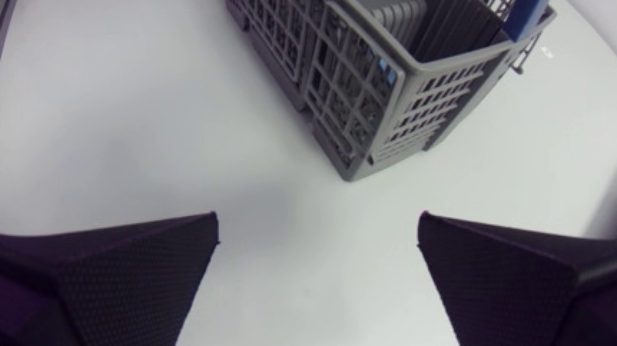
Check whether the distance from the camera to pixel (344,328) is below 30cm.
Yes

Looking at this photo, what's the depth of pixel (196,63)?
24.2cm

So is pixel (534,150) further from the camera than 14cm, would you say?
Yes

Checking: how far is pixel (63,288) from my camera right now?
3.8cm

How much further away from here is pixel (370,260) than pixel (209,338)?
2.9cm

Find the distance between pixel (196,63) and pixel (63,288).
23.6cm

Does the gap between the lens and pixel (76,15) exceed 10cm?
Yes

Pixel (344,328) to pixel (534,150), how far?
22.6cm

